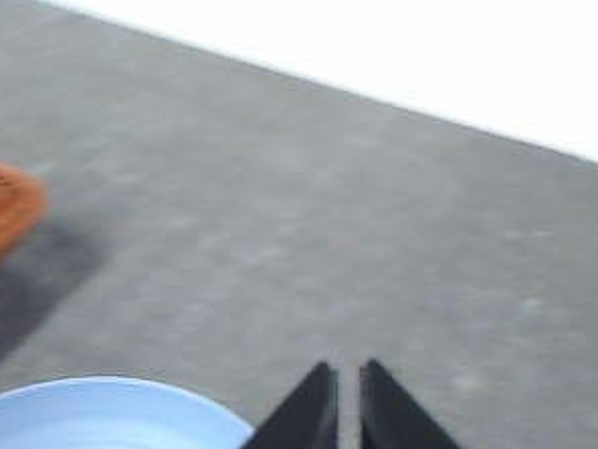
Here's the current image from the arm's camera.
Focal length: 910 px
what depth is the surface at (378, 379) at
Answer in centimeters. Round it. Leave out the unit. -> 11
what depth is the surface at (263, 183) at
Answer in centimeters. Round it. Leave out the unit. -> 67
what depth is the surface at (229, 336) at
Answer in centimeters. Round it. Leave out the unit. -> 53
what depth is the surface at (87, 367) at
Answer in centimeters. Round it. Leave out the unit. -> 51
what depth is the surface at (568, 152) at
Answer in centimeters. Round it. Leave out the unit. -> 73
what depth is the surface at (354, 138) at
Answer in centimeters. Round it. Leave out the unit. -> 73
